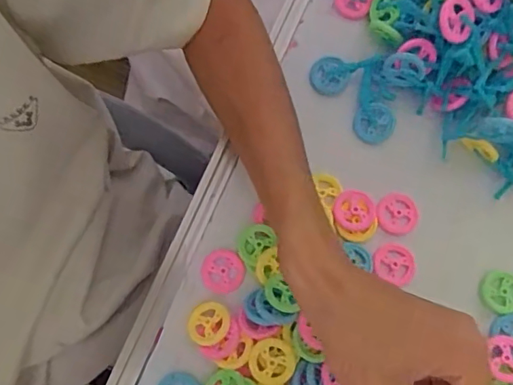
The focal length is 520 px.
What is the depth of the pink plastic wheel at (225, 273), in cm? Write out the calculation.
Opposite edges: (200, 271), (245, 271)
Actual size ≈ 3.2 cm
Apparent size = 245 - 200 = 45 px
Distance from the camera = focal length × actual size / apparent size = 520 × 3.2 / 45 = 37.0 cm
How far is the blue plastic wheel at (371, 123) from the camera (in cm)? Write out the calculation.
Opposite edges: (352, 123), (395, 123)
Actual size ≈ 3.2 cm
Apparent size = 395 - 352 = 43 px
Distance from the camera = focal length × actual size / apparent size = 520 × 3.2 / 43 = 38.7 cm
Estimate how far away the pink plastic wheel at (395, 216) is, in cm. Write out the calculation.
Opposite edges: (397, 192), (397, 235)
Actual size ≈ 3.1 cm
Apparent size = 235 - 192 = 43 px
Distance from the camera = focal length × actual size / apparent size = 520 × 3.1 / 43 = 37.5 cm
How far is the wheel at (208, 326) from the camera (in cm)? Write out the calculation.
Opposite edges: (208, 301), (208, 346)
Actual size ≈ 3.0 cm
Apparent size = 346 - 301 = 45 px
Distance from the camera = focal length × actual size / apparent size = 520 × 3.0 / 45 = 34.7 cm
